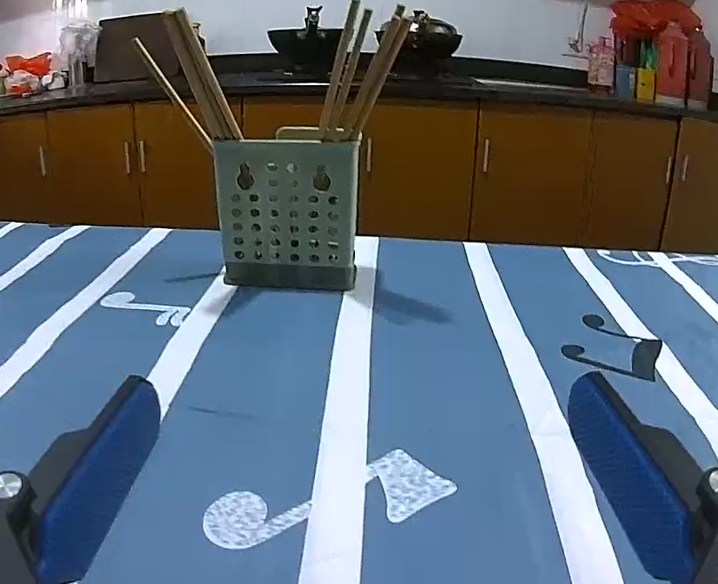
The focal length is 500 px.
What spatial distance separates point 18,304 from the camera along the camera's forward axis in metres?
0.416

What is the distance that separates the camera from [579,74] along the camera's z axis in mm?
1935

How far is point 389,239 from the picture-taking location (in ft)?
1.988

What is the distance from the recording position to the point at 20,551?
0.053 meters

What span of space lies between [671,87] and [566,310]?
179.7cm

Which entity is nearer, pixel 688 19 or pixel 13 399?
pixel 13 399

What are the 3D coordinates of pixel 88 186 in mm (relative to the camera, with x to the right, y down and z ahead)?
(-987, -362, 1577)

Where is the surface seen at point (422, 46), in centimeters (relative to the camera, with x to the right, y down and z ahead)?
(22.4, -86.5, 159.0)

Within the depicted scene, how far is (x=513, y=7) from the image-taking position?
1.822m

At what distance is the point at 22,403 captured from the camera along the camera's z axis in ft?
0.959

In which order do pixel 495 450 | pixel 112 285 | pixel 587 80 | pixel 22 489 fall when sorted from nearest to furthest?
1. pixel 22 489
2. pixel 495 450
3. pixel 112 285
4. pixel 587 80

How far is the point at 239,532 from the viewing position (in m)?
0.228

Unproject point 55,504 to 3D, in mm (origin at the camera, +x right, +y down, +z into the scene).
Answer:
(-51, 38, 67)

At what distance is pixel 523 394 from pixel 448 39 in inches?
62.15

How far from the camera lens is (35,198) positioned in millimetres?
1591

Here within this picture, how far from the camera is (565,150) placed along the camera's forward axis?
60.86 inches

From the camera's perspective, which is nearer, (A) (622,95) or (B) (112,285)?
(B) (112,285)

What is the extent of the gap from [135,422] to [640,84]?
2270 mm

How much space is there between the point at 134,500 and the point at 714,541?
0.267 metres

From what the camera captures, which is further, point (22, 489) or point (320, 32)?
point (320, 32)

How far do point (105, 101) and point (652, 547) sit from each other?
1.796 metres

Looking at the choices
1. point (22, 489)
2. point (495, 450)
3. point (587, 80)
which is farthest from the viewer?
point (587, 80)

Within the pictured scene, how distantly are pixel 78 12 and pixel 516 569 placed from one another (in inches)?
100.40
